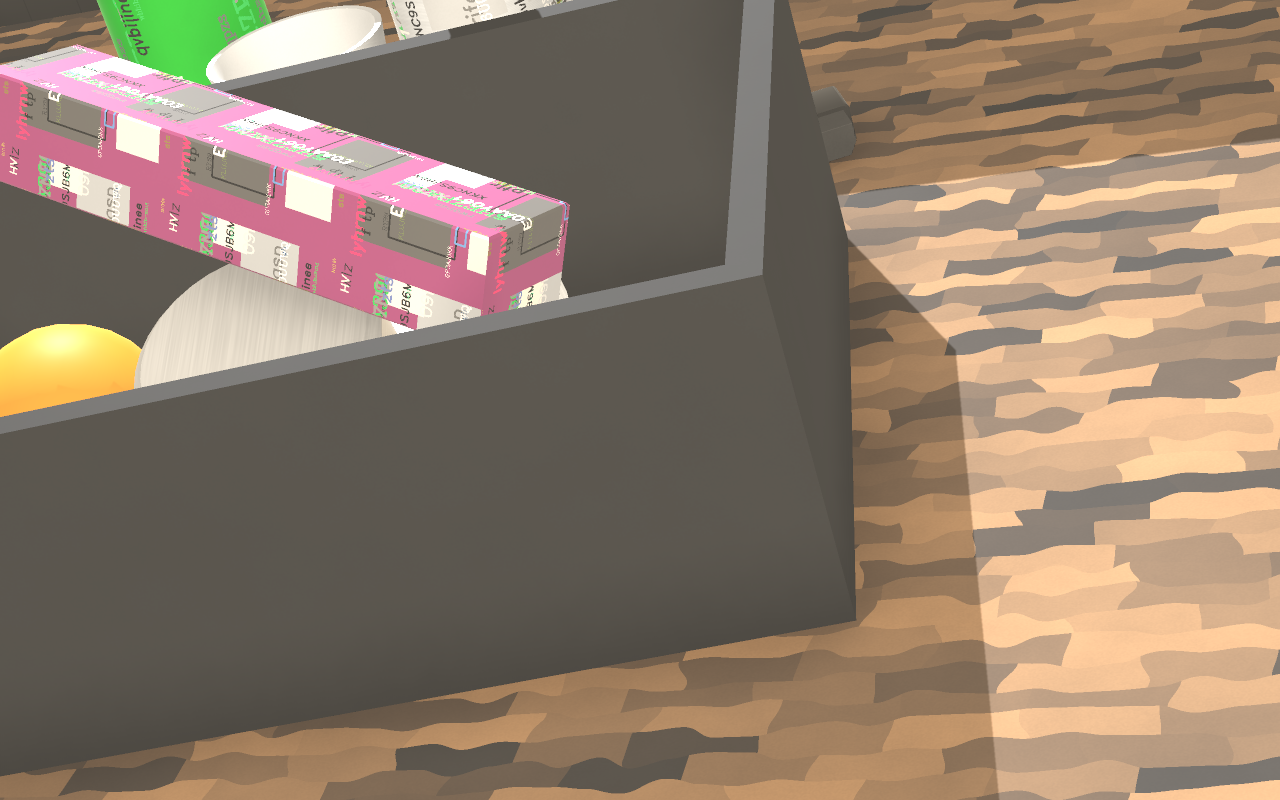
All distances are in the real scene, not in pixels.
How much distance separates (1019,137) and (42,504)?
0.45 meters

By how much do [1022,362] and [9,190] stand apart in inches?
15.81

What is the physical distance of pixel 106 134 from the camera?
81.8 centimetres

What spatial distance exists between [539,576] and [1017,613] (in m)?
0.14

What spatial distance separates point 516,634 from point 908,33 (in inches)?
18.72

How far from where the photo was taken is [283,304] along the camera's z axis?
0.81 m

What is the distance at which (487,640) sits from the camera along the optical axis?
0.77 m

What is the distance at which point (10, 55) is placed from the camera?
1484mm

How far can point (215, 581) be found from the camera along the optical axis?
76.6 centimetres

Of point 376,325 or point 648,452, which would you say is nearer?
point 648,452

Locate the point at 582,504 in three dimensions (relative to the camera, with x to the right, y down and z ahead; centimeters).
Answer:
(-1.7, 3.1, 74.4)

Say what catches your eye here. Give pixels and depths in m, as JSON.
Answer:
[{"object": "box", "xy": [276, 191], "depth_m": 0.789}]

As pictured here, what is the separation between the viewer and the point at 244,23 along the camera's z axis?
1.16 meters

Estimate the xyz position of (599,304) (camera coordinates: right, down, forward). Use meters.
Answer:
(-0.011, -0.027, 0.713)

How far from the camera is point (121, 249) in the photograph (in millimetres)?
993

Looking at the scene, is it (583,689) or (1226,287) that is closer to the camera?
(583,689)

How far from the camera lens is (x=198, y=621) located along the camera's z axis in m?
0.77

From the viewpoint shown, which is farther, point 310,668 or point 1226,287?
point 1226,287
